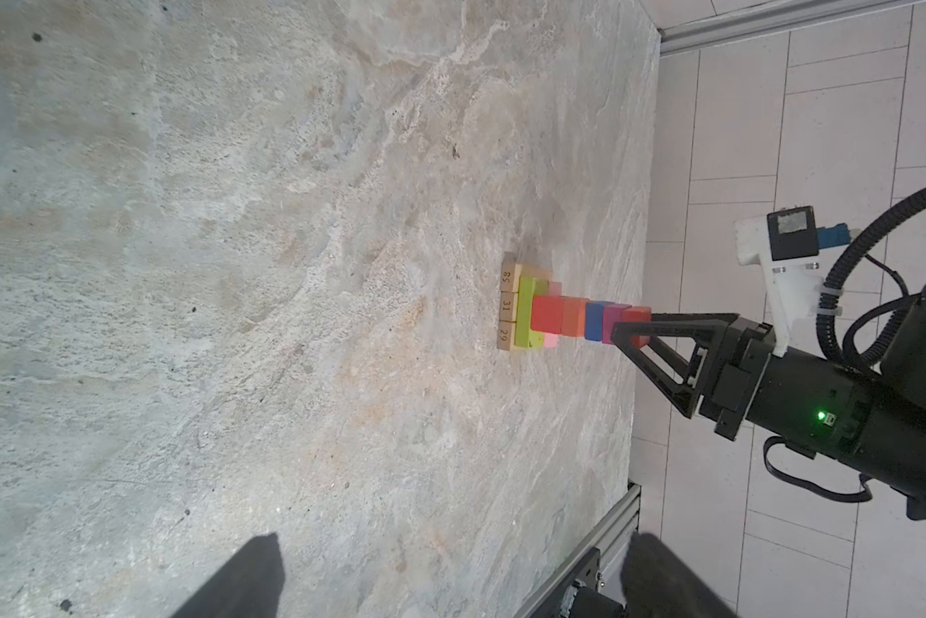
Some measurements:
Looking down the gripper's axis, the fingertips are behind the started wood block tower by twenty-nine centimetres.
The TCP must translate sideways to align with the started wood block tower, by eight centimetres right.
